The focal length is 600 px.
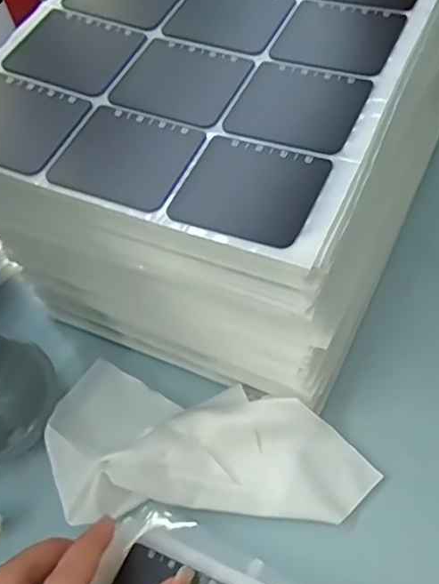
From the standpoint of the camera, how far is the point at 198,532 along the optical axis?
11.93 inches

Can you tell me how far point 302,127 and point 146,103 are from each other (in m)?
0.075

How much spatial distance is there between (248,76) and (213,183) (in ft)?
0.226

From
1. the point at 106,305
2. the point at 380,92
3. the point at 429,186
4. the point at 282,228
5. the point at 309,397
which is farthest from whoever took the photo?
the point at 429,186

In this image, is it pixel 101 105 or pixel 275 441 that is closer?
pixel 101 105

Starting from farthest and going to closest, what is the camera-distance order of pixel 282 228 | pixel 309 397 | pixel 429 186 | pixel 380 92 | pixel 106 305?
pixel 429 186 → pixel 106 305 → pixel 309 397 → pixel 380 92 → pixel 282 228

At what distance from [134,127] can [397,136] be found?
242 mm

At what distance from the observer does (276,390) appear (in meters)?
0.333

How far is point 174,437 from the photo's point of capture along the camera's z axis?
326 mm

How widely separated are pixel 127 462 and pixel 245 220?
0.490 ft

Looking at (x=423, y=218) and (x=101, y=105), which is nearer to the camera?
(x=101, y=105)

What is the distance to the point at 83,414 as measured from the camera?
36.2 cm

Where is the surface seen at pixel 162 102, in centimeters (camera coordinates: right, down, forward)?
(-2.5, -8.6, 29.0)

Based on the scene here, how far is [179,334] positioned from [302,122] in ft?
0.447

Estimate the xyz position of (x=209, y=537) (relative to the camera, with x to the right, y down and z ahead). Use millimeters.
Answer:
(-5, 126, 301)

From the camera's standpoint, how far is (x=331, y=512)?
12.07 inches

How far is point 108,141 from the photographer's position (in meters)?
0.282

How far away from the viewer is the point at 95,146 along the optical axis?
281 millimetres

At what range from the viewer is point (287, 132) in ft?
0.876

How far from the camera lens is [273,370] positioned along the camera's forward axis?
317mm

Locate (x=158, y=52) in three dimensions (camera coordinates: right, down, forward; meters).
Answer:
(-0.029, -0.116, 0.311)

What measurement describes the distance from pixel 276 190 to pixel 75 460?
0.192 metres

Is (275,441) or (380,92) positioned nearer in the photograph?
(380,92)
